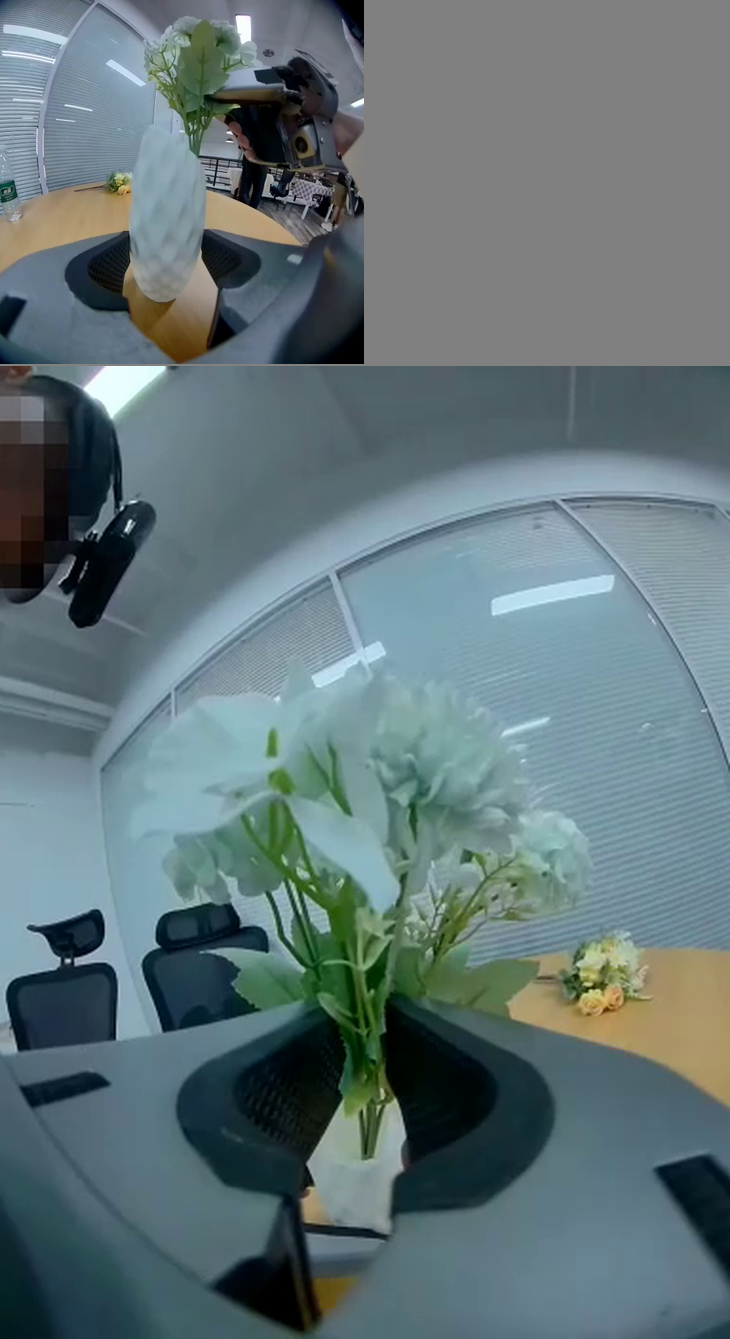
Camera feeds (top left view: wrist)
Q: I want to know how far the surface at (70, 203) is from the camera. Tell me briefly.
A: The camera is separated from the surface at (70, 203) by 28.5 centimeters.
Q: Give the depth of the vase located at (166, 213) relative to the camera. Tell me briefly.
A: The depth of the vase located at (166, 213) is 6.8 centimeters.
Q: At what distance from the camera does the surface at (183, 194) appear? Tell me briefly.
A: The surface at (183, 194) is at a depth of 7.1 centimeters.
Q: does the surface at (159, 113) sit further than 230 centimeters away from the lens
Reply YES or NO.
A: NO
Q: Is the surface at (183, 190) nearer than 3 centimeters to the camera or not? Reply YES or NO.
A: NO
